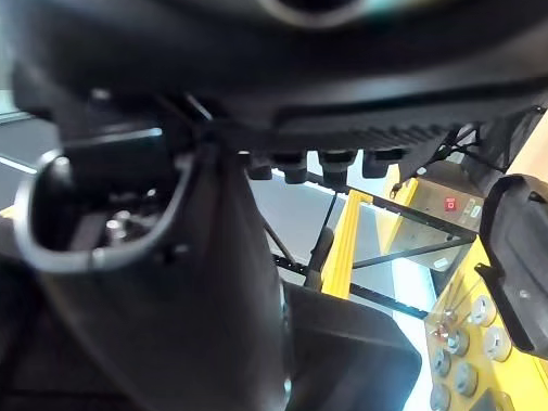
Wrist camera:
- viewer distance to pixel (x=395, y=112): 6 cm.
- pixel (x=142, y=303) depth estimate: 6 cm.
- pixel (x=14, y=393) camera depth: 10 cm.
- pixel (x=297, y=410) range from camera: 14 cm.
